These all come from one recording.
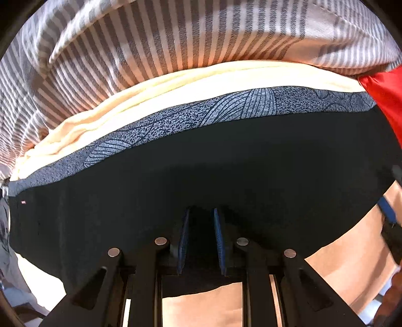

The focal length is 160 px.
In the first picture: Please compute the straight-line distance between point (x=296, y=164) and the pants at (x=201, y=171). approximately 3.3 inches
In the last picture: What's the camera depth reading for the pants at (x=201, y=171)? approximately 5.2 inches
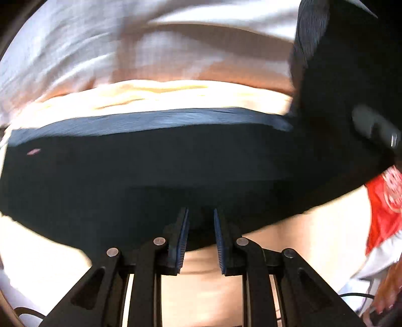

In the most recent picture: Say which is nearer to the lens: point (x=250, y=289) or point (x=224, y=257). point (x=250, y=289)
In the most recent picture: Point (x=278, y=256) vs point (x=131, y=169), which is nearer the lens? point (x=278, y=256)
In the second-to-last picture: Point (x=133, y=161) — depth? approximately 5.8 inches
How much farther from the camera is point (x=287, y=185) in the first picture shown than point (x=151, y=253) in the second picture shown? 1.8 inches
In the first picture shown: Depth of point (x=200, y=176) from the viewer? approximately 5.1 inches
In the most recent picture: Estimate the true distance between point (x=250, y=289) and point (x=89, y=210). approximately 6.8 inches
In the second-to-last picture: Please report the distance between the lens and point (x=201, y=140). approximately 5.5 inches
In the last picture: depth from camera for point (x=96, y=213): approximately 5.5 inches
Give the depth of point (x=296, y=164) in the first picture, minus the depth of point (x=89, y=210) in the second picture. -0.8 inches
